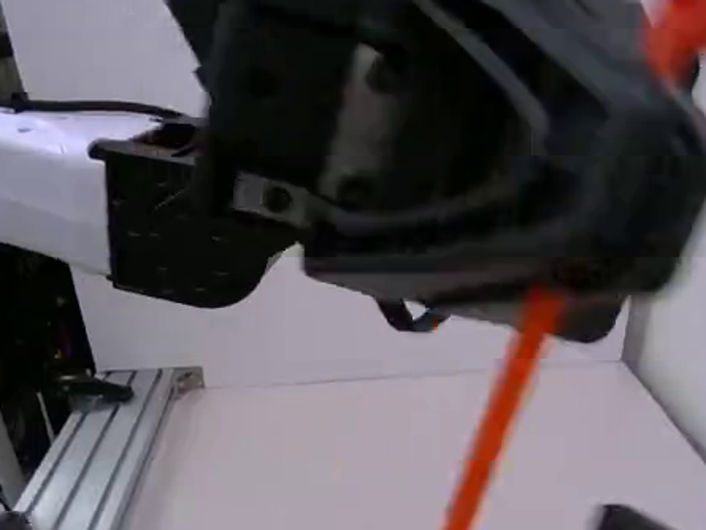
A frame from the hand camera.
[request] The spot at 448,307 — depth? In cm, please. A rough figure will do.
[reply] Roughly 11 centimetres.
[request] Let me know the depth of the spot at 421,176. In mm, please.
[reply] It's about 115 millimetres away.
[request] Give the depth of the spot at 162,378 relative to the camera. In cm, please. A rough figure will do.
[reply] 87 centimetres or so.
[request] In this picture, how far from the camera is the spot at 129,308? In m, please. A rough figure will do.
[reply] Its depth is about 0.85 metres.
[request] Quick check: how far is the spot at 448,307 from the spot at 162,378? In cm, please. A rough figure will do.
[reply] About 83 centimetres, straight-line.
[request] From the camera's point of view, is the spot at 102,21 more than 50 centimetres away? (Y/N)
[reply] Y.
